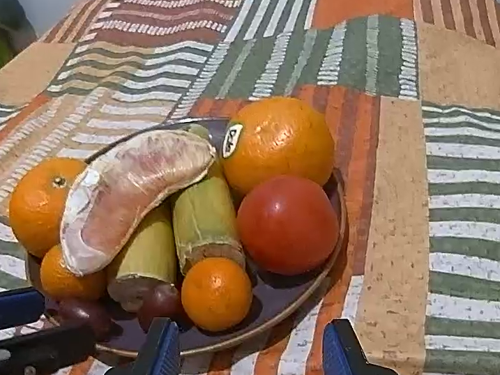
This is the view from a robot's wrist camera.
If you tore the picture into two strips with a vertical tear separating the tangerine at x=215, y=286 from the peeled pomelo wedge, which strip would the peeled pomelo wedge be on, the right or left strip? Left.
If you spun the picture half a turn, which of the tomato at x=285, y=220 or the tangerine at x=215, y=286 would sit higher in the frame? The tangerine.
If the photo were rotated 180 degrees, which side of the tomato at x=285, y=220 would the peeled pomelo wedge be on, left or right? Right.
